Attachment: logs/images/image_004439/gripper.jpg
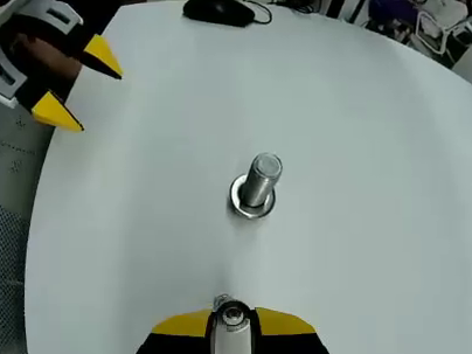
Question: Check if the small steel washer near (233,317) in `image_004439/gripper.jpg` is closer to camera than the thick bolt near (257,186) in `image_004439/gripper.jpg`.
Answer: Yes

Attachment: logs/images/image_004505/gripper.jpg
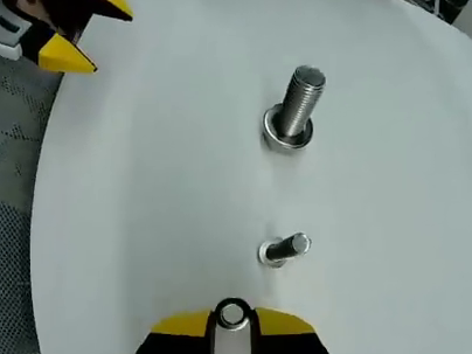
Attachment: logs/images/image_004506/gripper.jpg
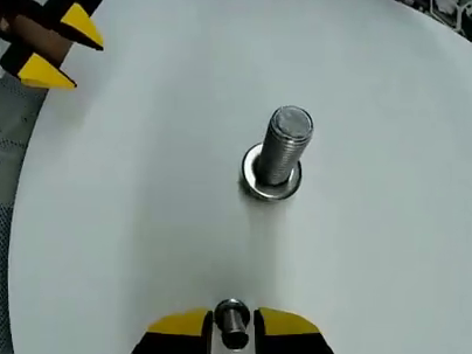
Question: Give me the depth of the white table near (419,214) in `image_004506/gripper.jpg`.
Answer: 163 mm

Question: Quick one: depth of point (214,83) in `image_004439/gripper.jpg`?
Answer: 270 mm

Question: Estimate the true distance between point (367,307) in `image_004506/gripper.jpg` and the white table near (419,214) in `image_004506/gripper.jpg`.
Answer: 91 mm

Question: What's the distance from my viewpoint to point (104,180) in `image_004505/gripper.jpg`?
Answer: 168 mm

